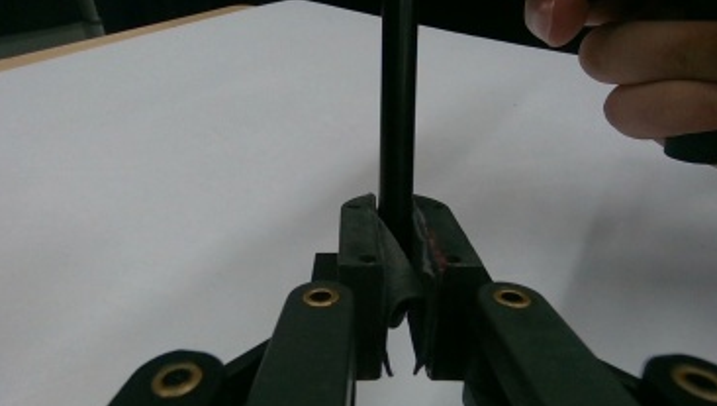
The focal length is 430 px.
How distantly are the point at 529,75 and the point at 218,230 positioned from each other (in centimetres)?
31.0

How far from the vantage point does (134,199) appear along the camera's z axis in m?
0.21

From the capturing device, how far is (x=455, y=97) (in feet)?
1.09

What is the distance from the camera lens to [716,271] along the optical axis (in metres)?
0.19

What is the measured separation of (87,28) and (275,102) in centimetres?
157.1

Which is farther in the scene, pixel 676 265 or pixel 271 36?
pixel 271 36

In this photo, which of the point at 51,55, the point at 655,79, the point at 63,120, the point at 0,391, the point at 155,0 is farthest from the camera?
the point at 155,0

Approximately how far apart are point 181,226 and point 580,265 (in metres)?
0.18

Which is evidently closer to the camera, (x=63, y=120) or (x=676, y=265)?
(x=676, y=265)

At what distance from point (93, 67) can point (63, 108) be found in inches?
3.20

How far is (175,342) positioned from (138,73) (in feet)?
0.90

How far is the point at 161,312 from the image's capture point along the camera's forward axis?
0.15 meters

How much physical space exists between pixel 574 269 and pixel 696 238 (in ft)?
0.25

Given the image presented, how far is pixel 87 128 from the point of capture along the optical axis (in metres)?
0.26

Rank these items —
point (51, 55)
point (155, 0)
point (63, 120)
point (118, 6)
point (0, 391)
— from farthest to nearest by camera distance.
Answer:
1. point (155, 0)
2. point (118, 6)
3. point (51, 55)
4. point (63, 120)
5. point (0, 391)

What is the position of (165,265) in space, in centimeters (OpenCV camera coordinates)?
(-8.0, 2.6, 17.4)

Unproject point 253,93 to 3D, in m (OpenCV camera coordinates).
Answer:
(-0.079, -0.083, 0.321)

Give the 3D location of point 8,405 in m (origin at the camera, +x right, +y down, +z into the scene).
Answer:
(-0.106, 0.061, 0.124)

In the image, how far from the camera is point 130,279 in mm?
167

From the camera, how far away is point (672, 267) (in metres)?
0.19

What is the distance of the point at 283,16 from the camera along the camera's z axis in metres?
0.50

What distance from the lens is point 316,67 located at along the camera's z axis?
37.0 cm
